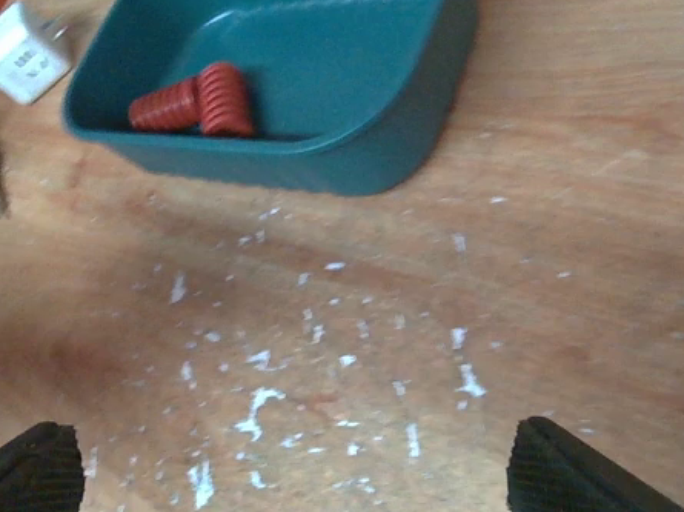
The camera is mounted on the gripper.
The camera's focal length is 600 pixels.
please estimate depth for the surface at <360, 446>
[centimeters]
Looks like 25.5 cm.

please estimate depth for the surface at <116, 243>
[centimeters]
Looks like 38.3 cm.

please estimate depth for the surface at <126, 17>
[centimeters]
Looks like 39.0 cm.

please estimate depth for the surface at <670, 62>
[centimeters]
Looks like 26.9 cm.

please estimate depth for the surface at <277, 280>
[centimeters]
Looks like 31.1 cm.

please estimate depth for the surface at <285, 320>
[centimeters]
Looks like 29.8 cm.

